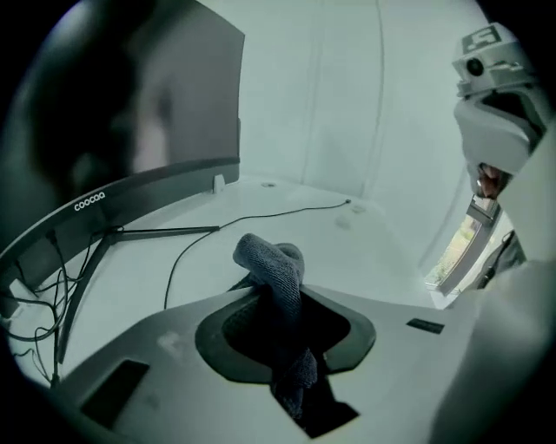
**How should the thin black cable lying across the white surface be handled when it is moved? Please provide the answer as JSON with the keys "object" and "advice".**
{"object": "thin black cable", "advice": "Lift it gently without pulling hard, and avoid sharp bends or snagging it on nearby objects."}

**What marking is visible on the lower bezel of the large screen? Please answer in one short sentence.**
The lower bezel bears the word "coocaa" in light lettering.

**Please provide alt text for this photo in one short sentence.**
A dark cloth hangs over an opening in a pale panel, with a large screen standing on a white surface behind it.

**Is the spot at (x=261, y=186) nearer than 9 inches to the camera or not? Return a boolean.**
False

